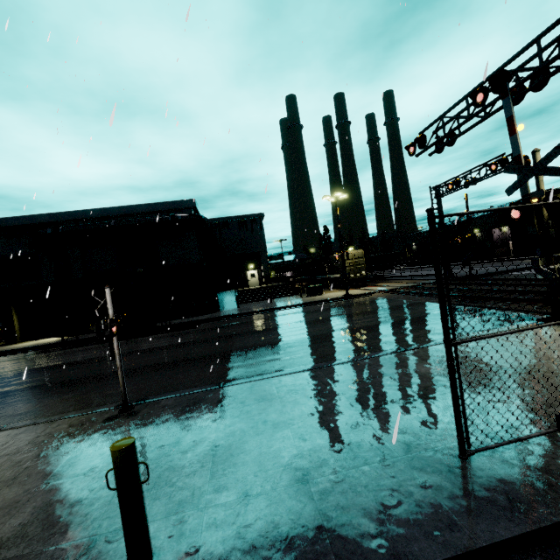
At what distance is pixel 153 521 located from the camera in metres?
3.20

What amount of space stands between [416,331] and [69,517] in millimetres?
10637

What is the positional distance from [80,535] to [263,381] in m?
4.27

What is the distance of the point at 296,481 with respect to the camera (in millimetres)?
3484

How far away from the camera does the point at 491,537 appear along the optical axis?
248 centimetres

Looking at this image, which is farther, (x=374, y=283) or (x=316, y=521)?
(x=374, y=283)

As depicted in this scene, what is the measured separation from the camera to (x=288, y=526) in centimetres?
288

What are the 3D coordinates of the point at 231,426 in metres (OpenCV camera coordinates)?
(-0.87, 2.64, 5.04)

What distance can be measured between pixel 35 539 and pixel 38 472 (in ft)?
5.65

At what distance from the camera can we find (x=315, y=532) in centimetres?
277

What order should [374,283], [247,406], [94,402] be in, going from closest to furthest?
[247,406]
[94,402]
[374,283]

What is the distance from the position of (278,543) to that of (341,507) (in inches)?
29.7

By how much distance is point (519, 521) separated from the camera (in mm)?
2586

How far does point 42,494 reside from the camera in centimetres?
393

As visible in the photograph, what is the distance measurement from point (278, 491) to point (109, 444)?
3.50 metres

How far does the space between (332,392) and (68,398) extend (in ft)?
27.0

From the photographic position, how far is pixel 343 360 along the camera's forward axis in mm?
7676

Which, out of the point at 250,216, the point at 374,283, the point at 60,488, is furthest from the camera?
the point at 250,216

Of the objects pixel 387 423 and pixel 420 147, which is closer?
pixel 387 423

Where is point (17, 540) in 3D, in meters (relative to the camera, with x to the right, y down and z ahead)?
(-3.00, 2.98, 3.20)

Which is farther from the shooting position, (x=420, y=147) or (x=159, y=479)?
(x=420, y=147)

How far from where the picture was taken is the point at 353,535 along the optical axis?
269 cm

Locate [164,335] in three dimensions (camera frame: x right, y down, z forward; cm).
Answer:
(-758, 366, 1844)
